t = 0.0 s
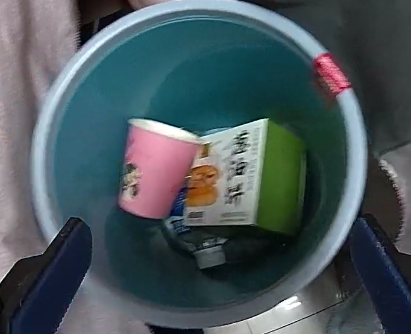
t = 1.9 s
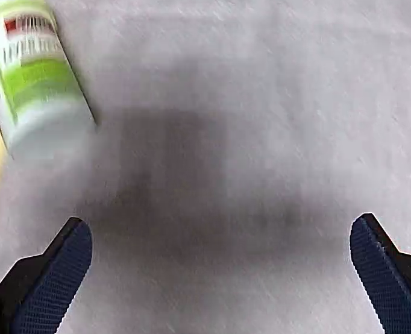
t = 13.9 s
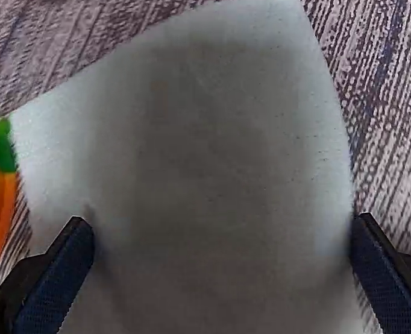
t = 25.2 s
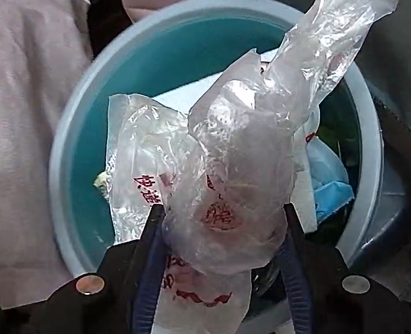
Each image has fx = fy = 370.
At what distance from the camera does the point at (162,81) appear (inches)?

12.0

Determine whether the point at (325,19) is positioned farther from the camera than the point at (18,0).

no

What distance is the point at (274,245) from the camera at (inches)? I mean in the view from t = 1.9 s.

7.2

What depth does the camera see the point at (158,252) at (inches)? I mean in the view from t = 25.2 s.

4.1

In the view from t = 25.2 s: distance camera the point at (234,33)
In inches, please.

10.1

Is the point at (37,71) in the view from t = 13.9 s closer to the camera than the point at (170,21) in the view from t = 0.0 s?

yes

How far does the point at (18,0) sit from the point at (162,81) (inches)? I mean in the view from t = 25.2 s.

6.8

